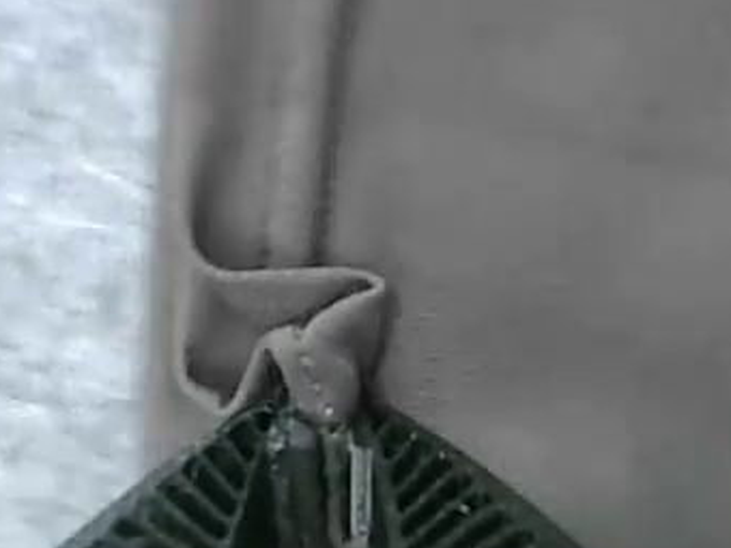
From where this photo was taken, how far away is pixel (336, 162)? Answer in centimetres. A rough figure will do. 11
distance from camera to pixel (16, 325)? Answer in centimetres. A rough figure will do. 13
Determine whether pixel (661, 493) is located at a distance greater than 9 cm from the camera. Yes
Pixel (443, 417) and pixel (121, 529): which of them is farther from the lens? pixel (443, 417)
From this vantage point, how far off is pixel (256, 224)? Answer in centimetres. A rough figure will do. 12
